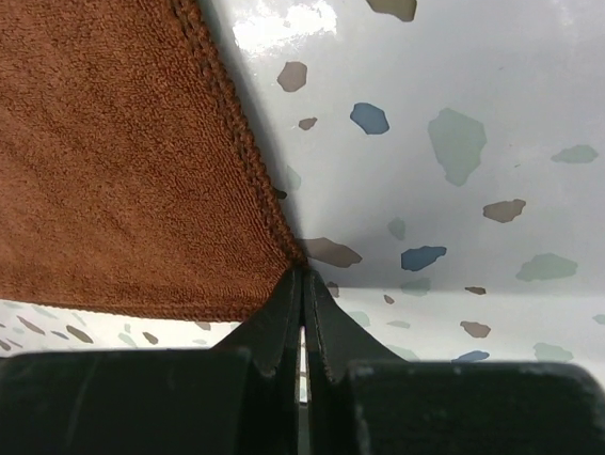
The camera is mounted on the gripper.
distance from camera to the spot at pixel (219,197): 13 centimeters
range the spot at pixel (179,115) to the spot at pixel (143,94): 1 centimeter
measured distance the spot at pixel (186,329) to the spot at pixel (219,197): 10 centimeters
lens-to-spot at pixel (53,115) distance: 13 centimeters
camera-to-spot at pixel (179,115) distance: 11 centimeters
the spot at pixel (186,329) depth (from camera): 21 centimeters
the spot at pixel (143,94) distance from lens: 11 centimeters
the spot at pixel (143,288)–the spot at pixel (53,115) distance: 8 centimeters
